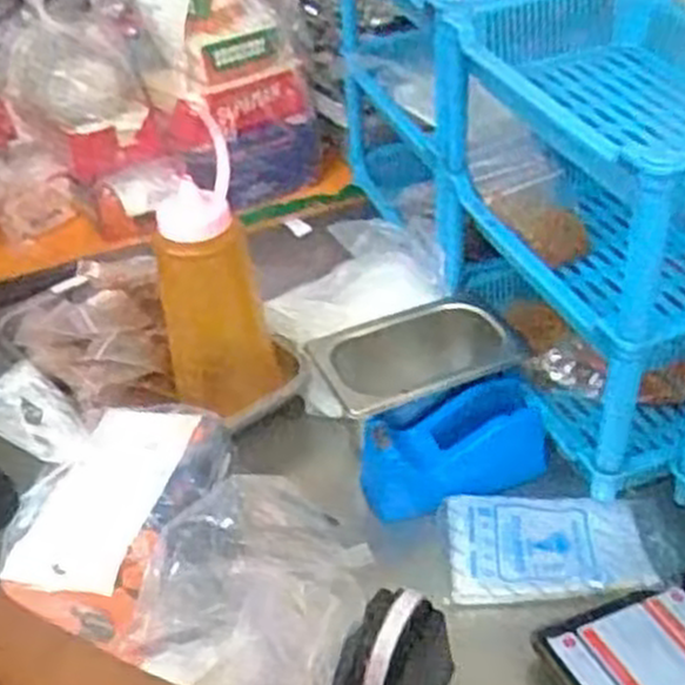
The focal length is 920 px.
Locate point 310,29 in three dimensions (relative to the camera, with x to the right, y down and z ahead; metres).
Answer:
(-0.040, -0.394, 1.222)

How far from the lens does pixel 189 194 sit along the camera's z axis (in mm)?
760

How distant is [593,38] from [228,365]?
402 mm

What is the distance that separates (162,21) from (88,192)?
0.676ft

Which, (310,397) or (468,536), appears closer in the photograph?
(468,536)

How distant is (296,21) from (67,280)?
0.456 metres

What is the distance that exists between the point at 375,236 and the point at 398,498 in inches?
13.10

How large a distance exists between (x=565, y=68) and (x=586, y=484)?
338 mm

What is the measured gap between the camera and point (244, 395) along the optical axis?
81.2 cm

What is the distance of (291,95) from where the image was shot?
3.658 ft

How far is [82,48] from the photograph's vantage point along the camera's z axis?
1058 millimetres

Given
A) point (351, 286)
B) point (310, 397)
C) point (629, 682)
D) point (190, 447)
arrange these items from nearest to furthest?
point (629, 682) < point (190, 447) < point (310, 397) < point (351, 286)

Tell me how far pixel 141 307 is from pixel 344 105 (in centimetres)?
37.6

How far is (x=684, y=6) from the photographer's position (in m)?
0.716

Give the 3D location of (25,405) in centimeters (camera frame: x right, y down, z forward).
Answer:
(-21.1, 4.3, 61.8)

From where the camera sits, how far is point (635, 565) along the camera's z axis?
0.687 meters

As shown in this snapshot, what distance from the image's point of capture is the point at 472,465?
75.3cm

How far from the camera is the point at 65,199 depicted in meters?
1.110

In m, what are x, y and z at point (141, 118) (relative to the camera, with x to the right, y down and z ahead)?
(-0.228, -0.252, 1.086)

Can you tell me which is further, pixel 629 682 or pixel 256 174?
pixel 256 174

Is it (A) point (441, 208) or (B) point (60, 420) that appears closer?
(B) point (60, 420)

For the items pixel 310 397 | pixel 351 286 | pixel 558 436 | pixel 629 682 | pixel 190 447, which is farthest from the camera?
pixel 351 286

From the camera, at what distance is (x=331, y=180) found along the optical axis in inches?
44.01
